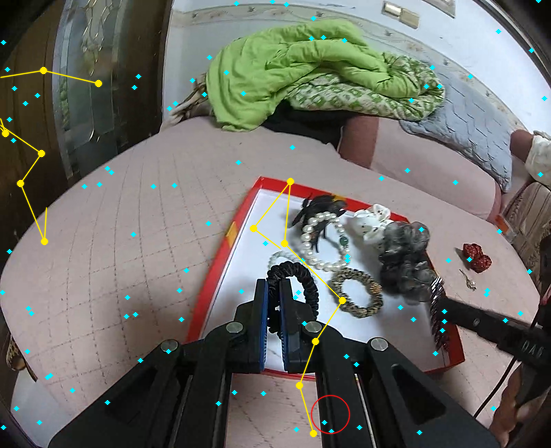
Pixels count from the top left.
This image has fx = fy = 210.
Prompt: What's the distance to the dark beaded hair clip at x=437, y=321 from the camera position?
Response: roughly 12.5cm

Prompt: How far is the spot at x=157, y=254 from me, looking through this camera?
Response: roughly 20.7cm

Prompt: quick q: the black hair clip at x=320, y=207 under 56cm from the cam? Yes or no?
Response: yes

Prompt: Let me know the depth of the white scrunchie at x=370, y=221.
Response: roughly 26.1cm

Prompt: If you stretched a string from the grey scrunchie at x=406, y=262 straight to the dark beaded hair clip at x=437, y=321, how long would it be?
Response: roughly 8.0cm

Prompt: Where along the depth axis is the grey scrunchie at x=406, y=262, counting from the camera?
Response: roughly 19.3cm

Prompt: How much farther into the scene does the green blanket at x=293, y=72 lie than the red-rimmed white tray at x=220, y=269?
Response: roughly 33.0cm

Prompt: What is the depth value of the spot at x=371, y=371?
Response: roughly 5.5cm

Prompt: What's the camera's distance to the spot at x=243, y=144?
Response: roughly 49.9cm

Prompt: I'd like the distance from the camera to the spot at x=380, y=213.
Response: roughly 30.0cm

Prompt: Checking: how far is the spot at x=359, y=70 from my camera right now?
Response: roughly 49.9cm

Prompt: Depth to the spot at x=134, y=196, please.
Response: roughly 28.1cm

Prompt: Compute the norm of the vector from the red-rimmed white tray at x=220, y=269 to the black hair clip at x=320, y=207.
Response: roughly 13.9cm

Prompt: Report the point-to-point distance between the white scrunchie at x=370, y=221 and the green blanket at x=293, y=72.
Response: roughly 54.6cm

